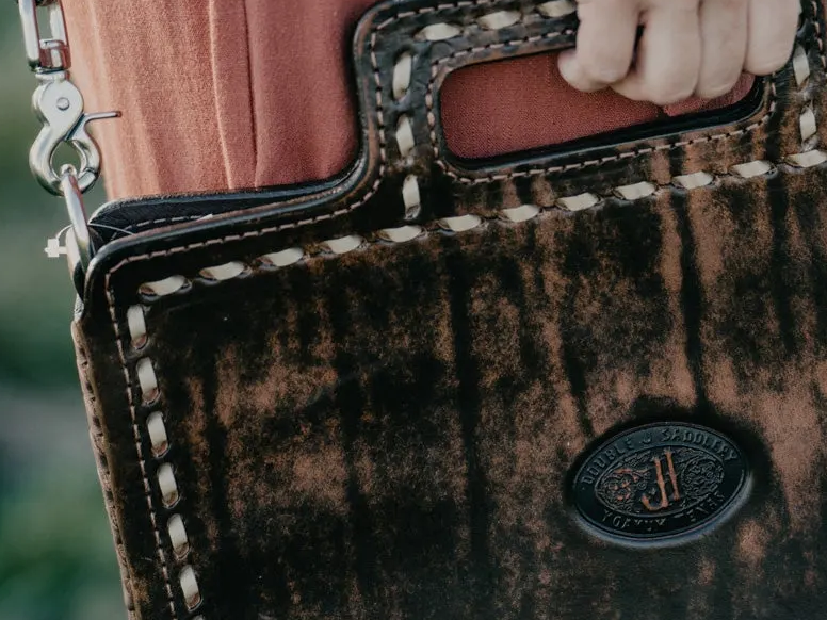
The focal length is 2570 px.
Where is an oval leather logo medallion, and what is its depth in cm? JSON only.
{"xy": [660, 483], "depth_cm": 78.7}
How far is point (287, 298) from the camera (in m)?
0.757
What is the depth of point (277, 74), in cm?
77.1
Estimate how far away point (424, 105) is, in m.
0.745
